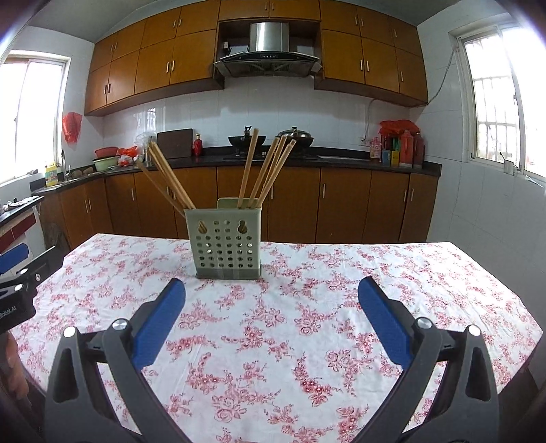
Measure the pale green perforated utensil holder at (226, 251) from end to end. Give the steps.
Real span ≈ 15.6 cm
Endpoints: (222, 198), (222, 278)
Span in the image = 278 - 198 = 80 px
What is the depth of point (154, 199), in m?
1.536
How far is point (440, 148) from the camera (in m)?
1.373
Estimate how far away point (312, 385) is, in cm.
18.6
